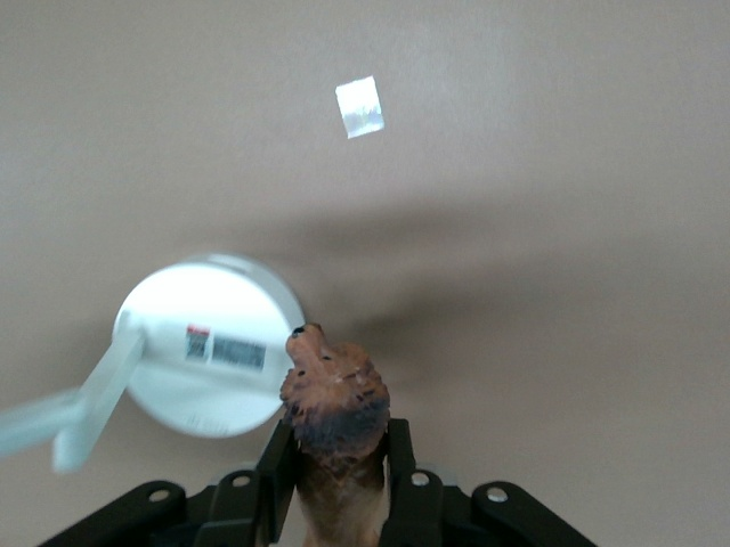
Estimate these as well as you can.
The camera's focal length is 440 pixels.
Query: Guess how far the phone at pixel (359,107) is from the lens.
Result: roughly 268 millimeters
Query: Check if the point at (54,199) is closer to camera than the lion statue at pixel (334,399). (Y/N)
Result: N
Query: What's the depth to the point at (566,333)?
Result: roughly 302 millimeters
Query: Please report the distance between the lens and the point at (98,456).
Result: roughly 345 millimeters
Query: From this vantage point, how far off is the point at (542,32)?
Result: roughly 254 millimeters
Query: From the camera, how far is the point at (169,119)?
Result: roughly 274 millimeters
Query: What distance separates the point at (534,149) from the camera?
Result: roughly 271 millimeters
